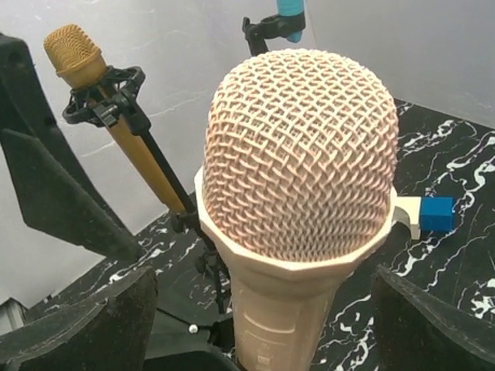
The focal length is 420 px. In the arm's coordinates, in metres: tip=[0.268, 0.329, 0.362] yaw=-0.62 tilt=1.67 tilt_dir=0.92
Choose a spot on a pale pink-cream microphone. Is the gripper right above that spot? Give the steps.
Pale pink-cream microphone: pixel (294, 192)
Going straight down, the gripper lands: below the image
Gap right in the image ≈ 0.026 m
Gap up in the image ≈ -0.030 m (as if seen from straight overhead; perspective puts the point's pixel above the landing spot)
Image right, in the arm's axes = (cos(yaw), sin(yaw)) = (cos(-0.62), sin(-0.62)) = (0.814, -0.581)
Image up, in the arm's axes = (-sin(yaw), cos(yaw)) = (0.581, 0.814)
Move = gap right · image right + gap up · image up = 0.026 · (0.814, -0.581) + (-0.030) · (0.581, 0.814) = (0.004, -0.040) m
New position = tip + move = (0.268, 0.329) + (0.004, -0.040) = (0.272, 0.289) m
Length of the move = √(0.004² + (-0.040)²) = 0.040 m
Lined up (within 0.02 m)? 0.040 ≥ 0.02, so no
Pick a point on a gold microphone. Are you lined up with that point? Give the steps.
Gold microphone: pixel (74, 56)
Going straight down, the gripper lands: below the image
Gap right in the image ≈ -0.184 m
Gap up in the image ≈ 0.301 m
Image right, in the arm's axes = (cos(yaw), sin(yaw)) = (cos(-0.62), sin(-0.62)) = (0.814, -0.581)
Image up, in the arm's axes = (-sin(yaw), cos(yaw)) = (0.581, 0.814)
Move = gap right · image right + gap up · image up = -0.184 · (0.814, -0.581) + 0.301 · (0.581, 0.814) = (0.025, 0.352) m
New position = tip + move = (0.268, 0.329) + (0.025, 0.352) = (0.293, 0.681) m
Length of the move = √(0.025² + 0.352²) = 0.353 m
Lined up (within 0.02 m)? 0.353 ≥ 0.02, so no
